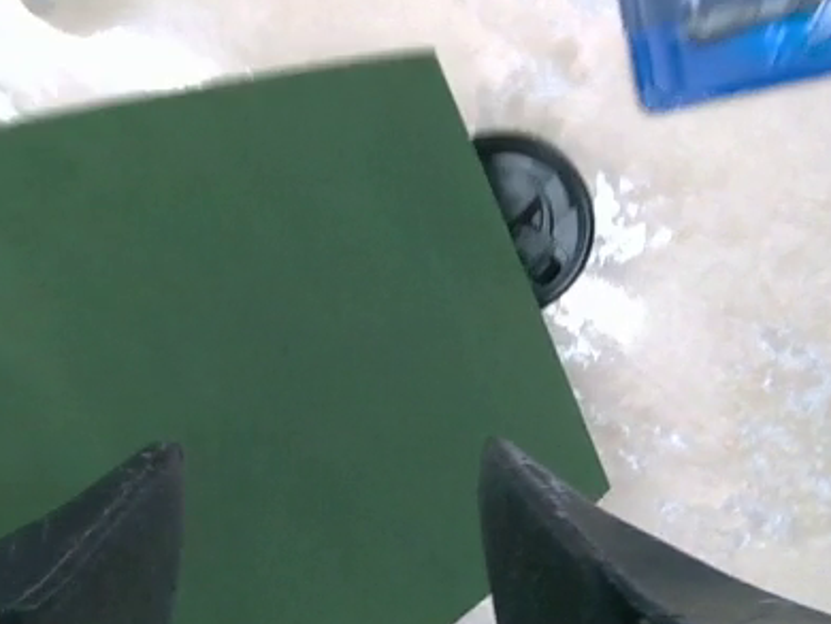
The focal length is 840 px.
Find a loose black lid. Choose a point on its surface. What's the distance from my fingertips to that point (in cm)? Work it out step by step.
Where the fingertips would meet: pixel (330, 459), depth ≈ 14.9 cm
Loose black lid: pixel (531, 214), depth ≈ 41.9 cm
Ahead = object depth − fingertip depth = 41.9 − 14.9 = 27.0 cm
Right of the fingertips ≈ 9.8 cm
Down from the fingertips ≈ -9.0 cm
Total distance = √(ahead² + right² + down²) = √(27.0² + 9.8² + (-9.0)²) = 30.1 cm
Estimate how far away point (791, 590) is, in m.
0.445
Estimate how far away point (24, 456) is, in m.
0.219
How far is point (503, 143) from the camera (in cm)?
41.8
